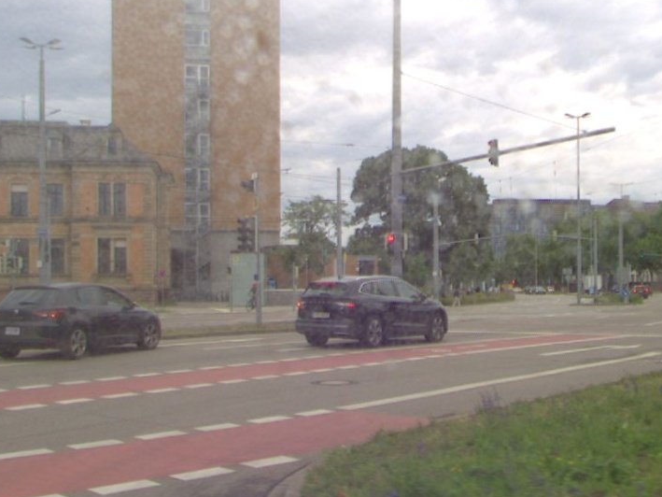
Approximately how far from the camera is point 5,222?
71017 mm

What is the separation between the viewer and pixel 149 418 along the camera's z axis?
10365 mm

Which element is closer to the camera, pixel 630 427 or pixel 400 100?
pixel 630 427

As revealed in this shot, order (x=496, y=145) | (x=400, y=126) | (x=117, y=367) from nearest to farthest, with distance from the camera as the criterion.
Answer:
(x=117, y=367) → (x=496, y=145) → (x=400, y=126)

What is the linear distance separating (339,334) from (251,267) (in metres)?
55.2

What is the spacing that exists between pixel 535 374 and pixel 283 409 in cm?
580

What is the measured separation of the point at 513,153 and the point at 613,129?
3479 millimetres

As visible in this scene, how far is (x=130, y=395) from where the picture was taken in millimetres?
12414

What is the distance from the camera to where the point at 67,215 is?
235 ft

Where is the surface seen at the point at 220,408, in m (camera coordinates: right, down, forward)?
(-1.31, 1.86, 11.03)

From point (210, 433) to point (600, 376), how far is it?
7992 mm

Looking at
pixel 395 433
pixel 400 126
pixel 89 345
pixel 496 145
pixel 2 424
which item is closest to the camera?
pixel 395 433

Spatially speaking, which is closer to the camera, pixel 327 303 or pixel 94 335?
pixel 94 335

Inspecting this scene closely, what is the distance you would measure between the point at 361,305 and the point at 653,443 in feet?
44.0

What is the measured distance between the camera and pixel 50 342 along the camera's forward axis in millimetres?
16963

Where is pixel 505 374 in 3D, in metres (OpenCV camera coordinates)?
(2.95, 2.03, 15.27)

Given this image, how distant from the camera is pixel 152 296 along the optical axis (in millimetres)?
71447

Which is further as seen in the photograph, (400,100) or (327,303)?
(400,100)

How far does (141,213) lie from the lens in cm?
7161

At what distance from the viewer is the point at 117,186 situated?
7181 cm

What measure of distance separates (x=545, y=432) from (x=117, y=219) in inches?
2576

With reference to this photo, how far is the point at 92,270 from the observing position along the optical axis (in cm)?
7093

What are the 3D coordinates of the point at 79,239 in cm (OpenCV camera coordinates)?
(-1915, -61, 7090)
